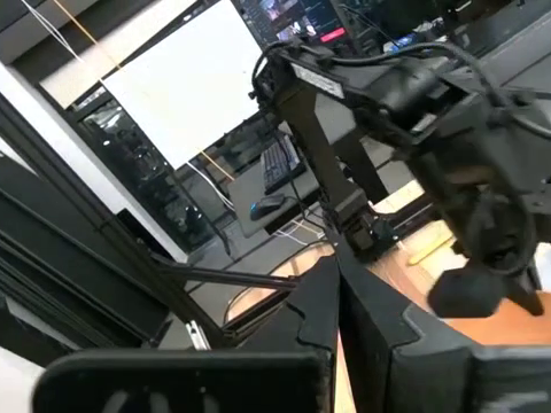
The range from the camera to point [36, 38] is 3.25 m.
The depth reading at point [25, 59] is 3.31 m.
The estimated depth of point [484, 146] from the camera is 0.28 m.
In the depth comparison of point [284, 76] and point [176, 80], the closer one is point [284, 76].
